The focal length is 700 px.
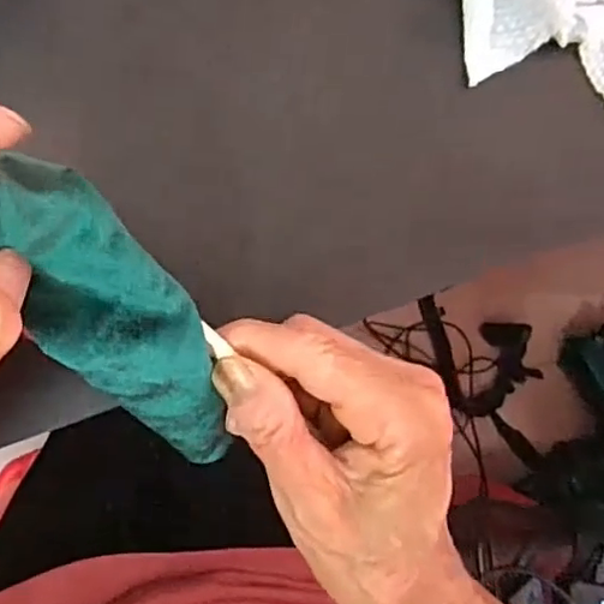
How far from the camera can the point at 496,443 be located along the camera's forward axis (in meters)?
1.02

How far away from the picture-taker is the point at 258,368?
234mm

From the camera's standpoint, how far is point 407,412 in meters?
0.23

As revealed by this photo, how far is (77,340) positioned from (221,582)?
0.777ft

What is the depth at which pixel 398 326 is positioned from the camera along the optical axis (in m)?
1.07

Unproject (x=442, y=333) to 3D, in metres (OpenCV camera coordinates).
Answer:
(0.202, 0.045, 1.075)

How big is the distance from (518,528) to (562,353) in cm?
45.1

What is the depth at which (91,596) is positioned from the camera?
394 millimetres

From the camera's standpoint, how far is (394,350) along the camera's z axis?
105.7 cm

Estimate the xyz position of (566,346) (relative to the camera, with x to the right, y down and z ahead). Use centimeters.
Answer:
(38.3, 6.4, 109.4)

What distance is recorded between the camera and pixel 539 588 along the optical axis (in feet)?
2.27

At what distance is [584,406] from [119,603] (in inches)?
33.06

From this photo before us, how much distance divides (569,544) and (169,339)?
60.8cm

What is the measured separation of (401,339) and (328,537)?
834 millimetres

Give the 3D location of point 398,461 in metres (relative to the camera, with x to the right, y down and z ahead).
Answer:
(0.030, 0.051, 0.233)

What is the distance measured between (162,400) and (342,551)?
77 mm

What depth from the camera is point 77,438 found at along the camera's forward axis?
0.50 meters

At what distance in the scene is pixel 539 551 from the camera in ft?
2.32
